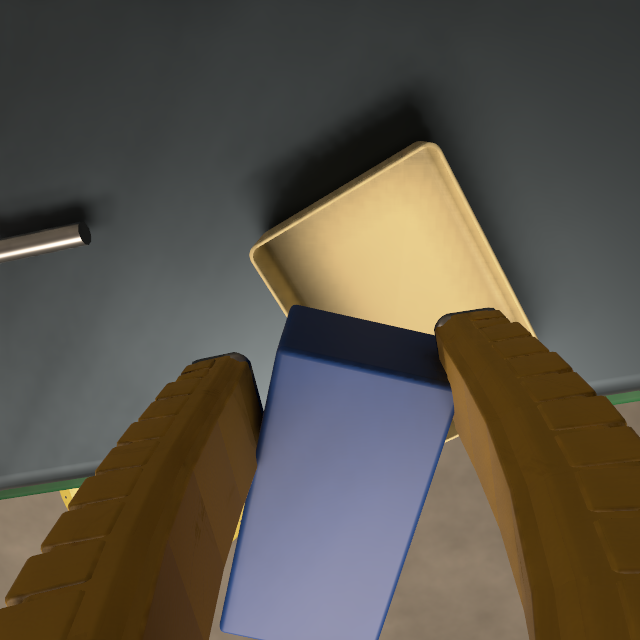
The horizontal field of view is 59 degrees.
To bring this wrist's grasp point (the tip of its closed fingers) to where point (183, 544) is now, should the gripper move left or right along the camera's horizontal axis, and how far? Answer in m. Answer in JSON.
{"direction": "left", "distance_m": 0.033}

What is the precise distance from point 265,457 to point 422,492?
0.045 metres

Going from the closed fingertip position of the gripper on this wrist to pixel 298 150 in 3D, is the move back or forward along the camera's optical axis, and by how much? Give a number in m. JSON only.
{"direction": "forward", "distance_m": 0.288}

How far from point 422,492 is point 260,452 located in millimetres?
47

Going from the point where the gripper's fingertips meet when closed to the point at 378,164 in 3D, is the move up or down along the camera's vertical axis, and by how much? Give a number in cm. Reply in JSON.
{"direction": "up", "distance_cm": 14.3}

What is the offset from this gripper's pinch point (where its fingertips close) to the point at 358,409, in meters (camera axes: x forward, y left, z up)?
(-0.018, -0.002, -0.005)

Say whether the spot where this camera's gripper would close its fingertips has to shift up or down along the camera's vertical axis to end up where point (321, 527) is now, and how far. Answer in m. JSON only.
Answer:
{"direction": "down", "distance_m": 0.041}

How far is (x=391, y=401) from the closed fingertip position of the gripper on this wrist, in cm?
2.2

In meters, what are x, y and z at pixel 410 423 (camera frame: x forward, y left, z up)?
(0.150, -0.024, -0.028)

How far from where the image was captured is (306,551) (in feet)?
0.541

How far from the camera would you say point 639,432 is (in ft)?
4.652

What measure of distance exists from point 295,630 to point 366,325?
9.8 centimetres

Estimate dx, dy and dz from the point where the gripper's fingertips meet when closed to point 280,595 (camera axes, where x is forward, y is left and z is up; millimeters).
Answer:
(4, 20, -65)

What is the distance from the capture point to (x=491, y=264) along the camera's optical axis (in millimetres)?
441

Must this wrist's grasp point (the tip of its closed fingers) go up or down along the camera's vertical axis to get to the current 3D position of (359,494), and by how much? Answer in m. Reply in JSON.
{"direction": "down", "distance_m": 0.031}

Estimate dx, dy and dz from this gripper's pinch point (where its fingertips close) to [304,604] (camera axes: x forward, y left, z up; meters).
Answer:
(0.004, 0.013, -0.068)

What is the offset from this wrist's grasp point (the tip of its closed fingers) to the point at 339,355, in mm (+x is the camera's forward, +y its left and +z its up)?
(-19, 3, 9)

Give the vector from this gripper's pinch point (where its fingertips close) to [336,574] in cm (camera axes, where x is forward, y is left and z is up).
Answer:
(0.0, 0.3, -5.7)

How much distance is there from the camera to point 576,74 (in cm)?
42.7

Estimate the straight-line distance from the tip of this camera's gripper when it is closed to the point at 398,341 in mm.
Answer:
20
